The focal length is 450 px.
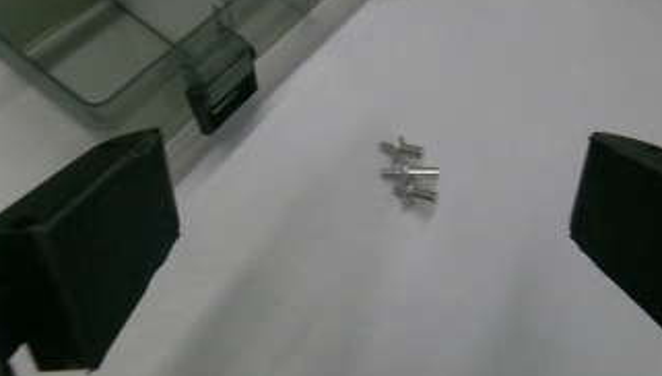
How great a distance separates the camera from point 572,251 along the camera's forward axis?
0.166 m

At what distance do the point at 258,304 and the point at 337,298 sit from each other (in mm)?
25

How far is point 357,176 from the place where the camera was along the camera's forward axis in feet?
0.546

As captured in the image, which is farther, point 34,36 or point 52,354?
point 34,36

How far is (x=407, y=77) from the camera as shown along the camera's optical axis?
18.7cm

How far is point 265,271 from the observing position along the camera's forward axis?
0.487ft

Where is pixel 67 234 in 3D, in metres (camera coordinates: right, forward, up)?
(-0.037, 0.065, -0.007)

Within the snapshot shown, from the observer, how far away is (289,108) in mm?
174

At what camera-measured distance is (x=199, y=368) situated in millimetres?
135

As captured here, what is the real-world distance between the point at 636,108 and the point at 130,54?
21.8 centimetres

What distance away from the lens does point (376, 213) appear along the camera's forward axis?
0.531ft

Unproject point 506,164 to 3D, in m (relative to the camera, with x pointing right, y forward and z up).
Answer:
(0.071, 0.177, 0.010)

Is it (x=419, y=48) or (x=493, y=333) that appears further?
(x=419, y=48)

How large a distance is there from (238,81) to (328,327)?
3.37 inches

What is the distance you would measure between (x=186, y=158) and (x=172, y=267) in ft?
0.129

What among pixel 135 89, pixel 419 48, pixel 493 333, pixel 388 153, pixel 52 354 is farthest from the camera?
pixel 419 48

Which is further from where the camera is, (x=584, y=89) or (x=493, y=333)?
(x=584, y=89)

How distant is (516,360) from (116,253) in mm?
131

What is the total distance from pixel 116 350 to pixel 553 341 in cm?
14.2

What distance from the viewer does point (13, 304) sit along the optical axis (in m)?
0.062

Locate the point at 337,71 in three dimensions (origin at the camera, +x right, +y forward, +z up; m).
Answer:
(0.003, 0.184, 0.048)

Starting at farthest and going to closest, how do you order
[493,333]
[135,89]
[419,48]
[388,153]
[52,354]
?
1. [419,48]
2. [388,153]
3. [493,333]
4. [135,89]
5. [52,354]

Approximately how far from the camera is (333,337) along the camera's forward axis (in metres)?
0.143
